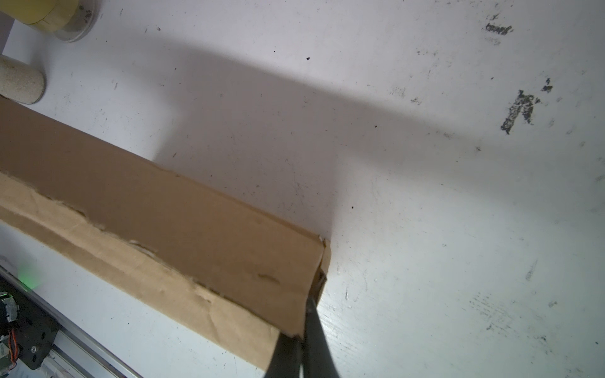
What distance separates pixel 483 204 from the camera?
23.3 centimetres

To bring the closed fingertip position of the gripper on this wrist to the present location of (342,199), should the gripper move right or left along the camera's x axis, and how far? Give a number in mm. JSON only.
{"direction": "right", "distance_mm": 51}

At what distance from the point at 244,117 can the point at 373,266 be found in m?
0.245

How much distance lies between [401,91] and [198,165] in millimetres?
284

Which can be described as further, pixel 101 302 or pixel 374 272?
pixel 101 302

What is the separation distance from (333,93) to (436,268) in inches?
9.04

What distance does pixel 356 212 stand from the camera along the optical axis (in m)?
0.258

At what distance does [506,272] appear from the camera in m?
0.225

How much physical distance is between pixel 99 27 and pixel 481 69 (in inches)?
22.47

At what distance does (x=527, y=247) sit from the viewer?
8.77 inches

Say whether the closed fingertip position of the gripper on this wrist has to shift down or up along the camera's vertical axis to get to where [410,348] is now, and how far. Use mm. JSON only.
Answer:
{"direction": "down", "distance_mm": 120}

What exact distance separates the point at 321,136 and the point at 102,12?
42.9 cm

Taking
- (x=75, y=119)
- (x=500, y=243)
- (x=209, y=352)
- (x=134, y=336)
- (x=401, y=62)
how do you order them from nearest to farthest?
(x=500, y=243) < (x=401, y=62) < (x=209, y=352) < (x=134, y=336) < (x=75, y=119)

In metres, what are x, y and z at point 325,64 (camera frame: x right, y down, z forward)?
(0.031, -0.149, 0.278)

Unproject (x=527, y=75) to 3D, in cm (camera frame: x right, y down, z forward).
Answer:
(24.9, -11.4, 23.3)

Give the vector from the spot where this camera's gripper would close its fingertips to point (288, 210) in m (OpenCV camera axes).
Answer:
(-0.016, -0.021, 0.180)

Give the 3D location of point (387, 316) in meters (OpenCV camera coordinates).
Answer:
(0.099, 0.140, 0.244)

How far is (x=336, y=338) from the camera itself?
0.253m

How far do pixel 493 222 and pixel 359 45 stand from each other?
248 millimetres

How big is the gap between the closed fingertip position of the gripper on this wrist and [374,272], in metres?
0.183

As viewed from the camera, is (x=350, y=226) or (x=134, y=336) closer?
(x=350, y=226)

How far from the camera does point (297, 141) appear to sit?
10.94 inches

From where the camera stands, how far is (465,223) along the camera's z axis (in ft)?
0.771

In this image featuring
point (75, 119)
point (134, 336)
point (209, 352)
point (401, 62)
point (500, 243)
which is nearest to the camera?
point (500, 243)

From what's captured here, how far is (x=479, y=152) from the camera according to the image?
0.778 feet

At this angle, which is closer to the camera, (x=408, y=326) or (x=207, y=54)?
(x=408, y=326)

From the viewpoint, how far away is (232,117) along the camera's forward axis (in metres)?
0.298
